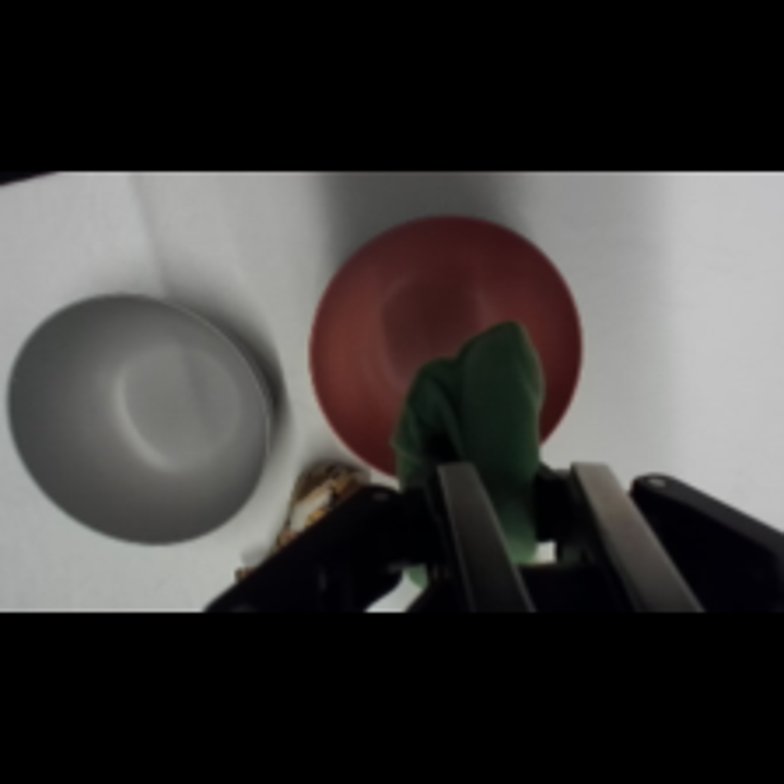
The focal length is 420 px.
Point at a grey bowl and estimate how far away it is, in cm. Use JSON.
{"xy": [141, 414], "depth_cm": 33.5}
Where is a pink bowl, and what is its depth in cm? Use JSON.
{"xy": [404, 334], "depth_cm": 31.9}
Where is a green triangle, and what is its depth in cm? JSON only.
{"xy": [474, 418], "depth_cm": 13.0}
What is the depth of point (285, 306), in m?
0.319
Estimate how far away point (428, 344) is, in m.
0.321
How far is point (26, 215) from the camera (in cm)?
30.5
